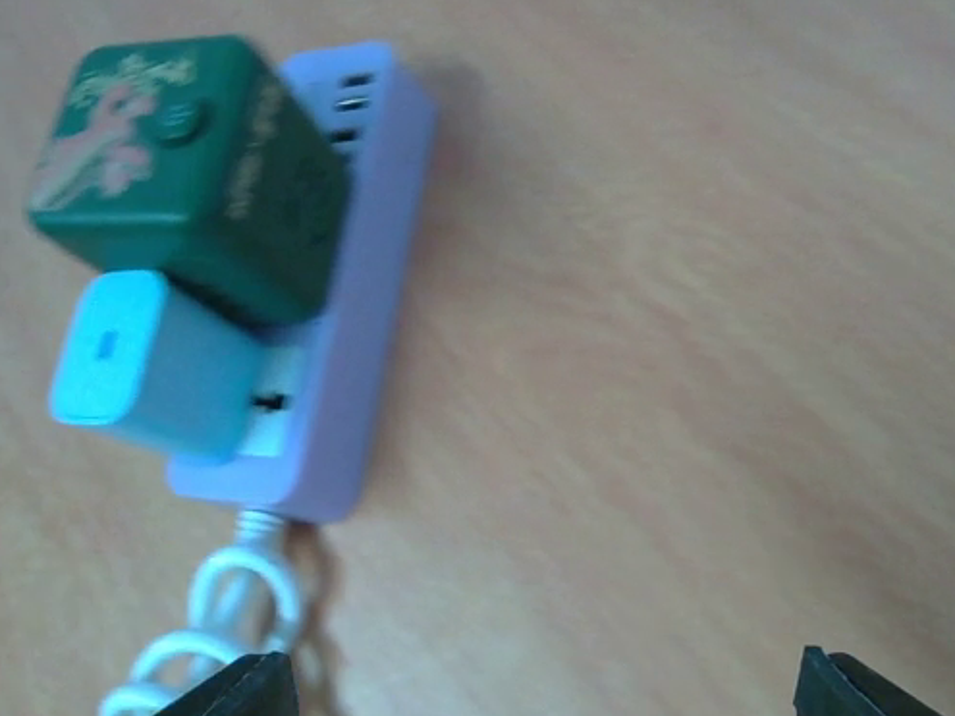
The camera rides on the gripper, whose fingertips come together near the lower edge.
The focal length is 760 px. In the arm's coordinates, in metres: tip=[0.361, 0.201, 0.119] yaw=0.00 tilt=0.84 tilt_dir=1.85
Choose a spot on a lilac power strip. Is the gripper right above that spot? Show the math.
Lilac power strip: pixel (300, 466)
Where the gripper would land: (671, 697)
Offset right in the picture ≈ -0.098 m
Offset up in the picture ≈ 0.062 m
Picture right, in the arm's axes = (cos(yaw), sin(yaw)) = (cos(0.00), sin(0.00)) = (1.000, 0.000)
Picture up, in the arm's axes = (-sin(yaw), cos(yaw)) = (0.000, 1.000)
Move = offset right × picture right + offset up × picture up = -0.098 × (1.000, 0.000) + 0.062 × (0.000, 1.000) = (-0.098, 0.062) m
New position = tip + move = (0.361, 0.201) + (-0.098, 0.062) = (0.263, 0.263) m
Length of the move = √((-0.098)² + 0.062²) = 0.116 m
Lined up (within 0.02 m)? 0.116 ≥ 0.02, so no
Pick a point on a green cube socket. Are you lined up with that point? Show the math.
Green cube socket: pixel (184, 166)
Where the gripper would land: (671, 697)
Offset right in the picture ≈ -0.094 m
Offset up in the picture ≈ 0.117 m
Picture right, in the arm's axes = (cos(yaw), sin(yaw)) = (cos(0.00), sin(0.00)) = (1.000, 0.000)
Picture up, in the arm's axes = (-sin(yaw), cos(yaw)) = (0.000, 1.000)
Move = offset right × picture right + offset up × picture up = -0.094 × (1.000, 0.000) + 0.117 × (0.000, 1.000) = (-0.094, 0.117) m
New position = tip + move = (0.361, 0.201) + (-0.094, 0.117) = (0.267, 0.318) m
Length of the move = √((-0.094)² + 0.117²) = 0.150 m
Lined up (within 0.02 m)? 0.150 ≥ 0.02, so no
